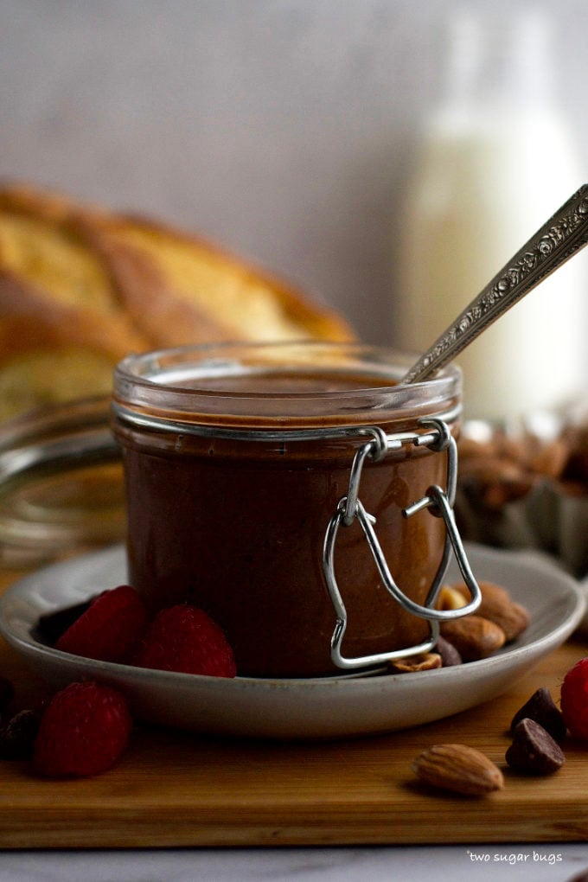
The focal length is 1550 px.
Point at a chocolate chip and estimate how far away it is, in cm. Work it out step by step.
Location: (542, 714)
Edge pixels: (525, 704), (567, 731)
Size in pixels = sqrt((567 - 525)^2 + (731 - 704)^2) = 50 px
Actual size ≈ 1.2 cm
Distance = focal length * actual size / size in pixels = 1550 * 1.2 / 50 = 37.2 cm
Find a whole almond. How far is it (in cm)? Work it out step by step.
Location: (458, 770)
Edge pixels: (413, 760), (503, 780)
Size in pixels = sqrt((503 - 413)^2 + (780 - 760)^2) = 92 px
Actual size ≈ 2.1 cm
Distance = focal length * actual size / size in pixels = 1550 * 2.1 / 92 = 35.4 cm
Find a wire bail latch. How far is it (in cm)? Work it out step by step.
Location: (367, 523)
Edge pixels: (382, 662), (419, 419)
Size in pixels = sqrt((419 - 382)^2 + (662 - 419)^2) = 246 px
Actual size ≈ 5.9 cm
Distance = focal length * actual size / size in pixels = 1550 * 5.9 / 246 = 37.2 cm
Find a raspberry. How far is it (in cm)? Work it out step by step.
Location: (186, 644)
Edge pixels: (145, 634), (233, 655)
Size in pixels = sqrt((233 - 145)^2 + (655 - 634)^2) = 90 px
Actual size ≈ 2.2 cm
Distance = focal length * actual size / size in pixels = 1550 * 2.2 / 90 = 37.9 cm
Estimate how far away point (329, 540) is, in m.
0.37
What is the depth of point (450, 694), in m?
0.37
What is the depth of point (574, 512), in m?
0.50
